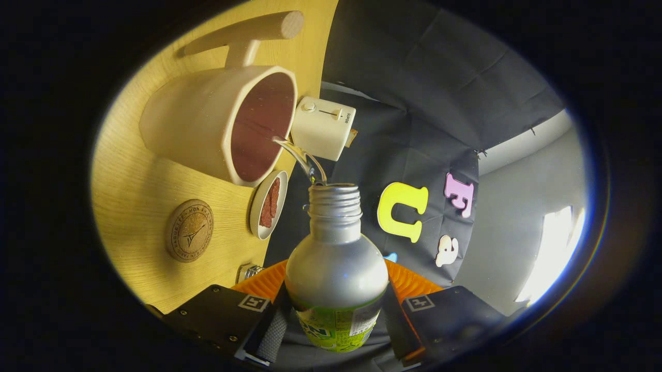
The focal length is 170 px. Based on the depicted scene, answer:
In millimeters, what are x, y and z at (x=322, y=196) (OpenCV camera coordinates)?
(-6, 2, 83)

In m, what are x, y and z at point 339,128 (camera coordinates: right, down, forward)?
(0.008, -0.171, 0.369)

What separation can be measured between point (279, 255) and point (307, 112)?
58.8 cm

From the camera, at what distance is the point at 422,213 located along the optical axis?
766 mm

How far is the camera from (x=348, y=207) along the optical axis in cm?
8.4

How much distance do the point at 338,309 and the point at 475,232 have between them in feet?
5.573

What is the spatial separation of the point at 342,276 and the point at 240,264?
0.314 metres

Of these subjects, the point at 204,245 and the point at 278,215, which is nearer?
the point at 204,245

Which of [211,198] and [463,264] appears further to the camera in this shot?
[463,264]

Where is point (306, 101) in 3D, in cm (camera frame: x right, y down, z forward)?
(-7.3, -26.5, 36.7)

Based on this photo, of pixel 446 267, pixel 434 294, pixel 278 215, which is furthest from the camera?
pixel 446 267

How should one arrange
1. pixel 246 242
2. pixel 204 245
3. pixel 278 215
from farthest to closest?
pixel 278 215
pixel 246 242
pixel 204 245

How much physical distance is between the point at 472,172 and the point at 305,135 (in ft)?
3.843

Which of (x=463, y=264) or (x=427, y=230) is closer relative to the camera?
(x=427, y=230)

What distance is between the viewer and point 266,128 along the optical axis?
4.07 inches

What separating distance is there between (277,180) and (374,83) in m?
0.759

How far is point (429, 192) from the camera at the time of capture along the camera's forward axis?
792 mm

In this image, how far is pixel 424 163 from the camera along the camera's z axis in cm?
80.8

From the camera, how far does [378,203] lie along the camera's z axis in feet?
2.358

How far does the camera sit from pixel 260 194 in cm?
29.3

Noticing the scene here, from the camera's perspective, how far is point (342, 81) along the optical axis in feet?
2.336

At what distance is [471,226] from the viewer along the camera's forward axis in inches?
33.99

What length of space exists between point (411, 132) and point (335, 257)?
0.943 m
